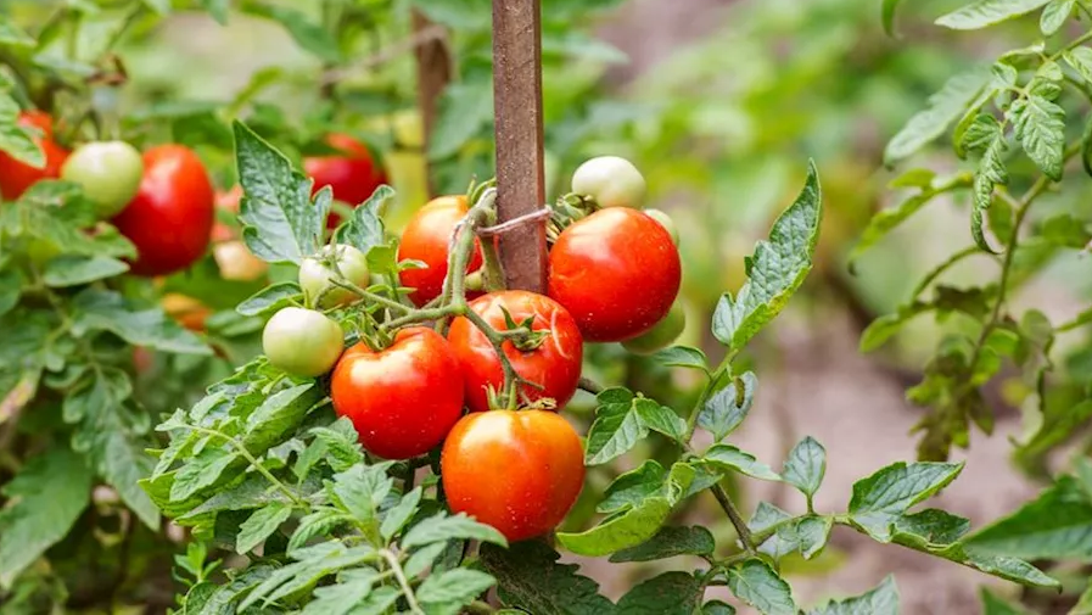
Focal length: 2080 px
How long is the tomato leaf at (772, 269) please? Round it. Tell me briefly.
That's around 3 inches.
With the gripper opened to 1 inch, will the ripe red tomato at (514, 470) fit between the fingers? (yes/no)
no
